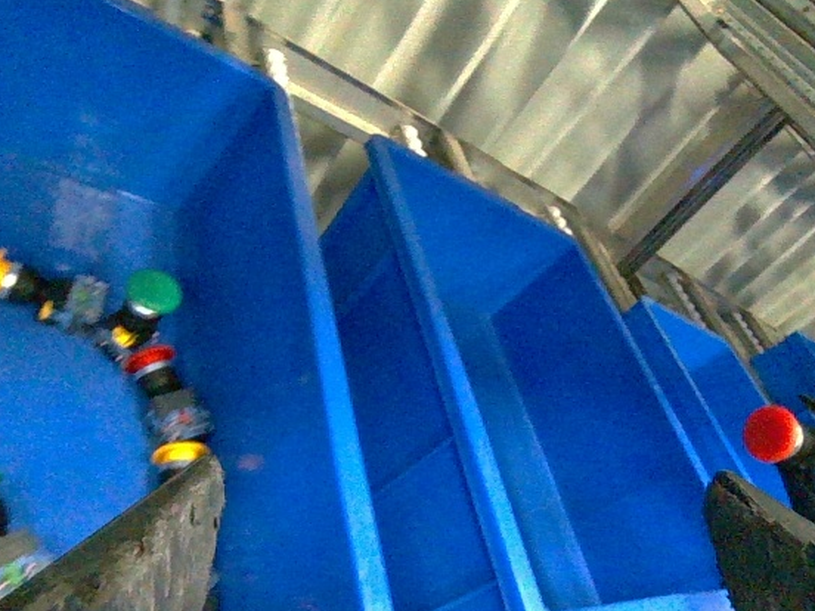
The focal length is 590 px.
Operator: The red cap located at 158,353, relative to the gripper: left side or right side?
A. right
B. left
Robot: B. left
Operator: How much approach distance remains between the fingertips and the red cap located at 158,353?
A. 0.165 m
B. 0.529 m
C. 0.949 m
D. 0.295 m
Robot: D. 0.295 m
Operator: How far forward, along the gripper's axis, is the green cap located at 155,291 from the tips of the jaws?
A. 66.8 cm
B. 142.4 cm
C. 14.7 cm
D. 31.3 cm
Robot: D. 31.3 cm
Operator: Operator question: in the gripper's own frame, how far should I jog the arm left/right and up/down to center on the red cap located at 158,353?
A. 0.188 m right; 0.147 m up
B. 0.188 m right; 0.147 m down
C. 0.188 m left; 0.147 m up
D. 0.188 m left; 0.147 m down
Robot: D. 0.188 m left; 0.147 m down
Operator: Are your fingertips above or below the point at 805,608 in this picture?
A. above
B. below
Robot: A. above
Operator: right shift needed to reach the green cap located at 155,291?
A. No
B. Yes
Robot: A. No
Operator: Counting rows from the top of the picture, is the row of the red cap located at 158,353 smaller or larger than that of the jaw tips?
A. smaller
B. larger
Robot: A. smaller
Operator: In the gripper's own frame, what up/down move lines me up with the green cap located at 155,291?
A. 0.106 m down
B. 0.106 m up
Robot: A. 0.106 m down
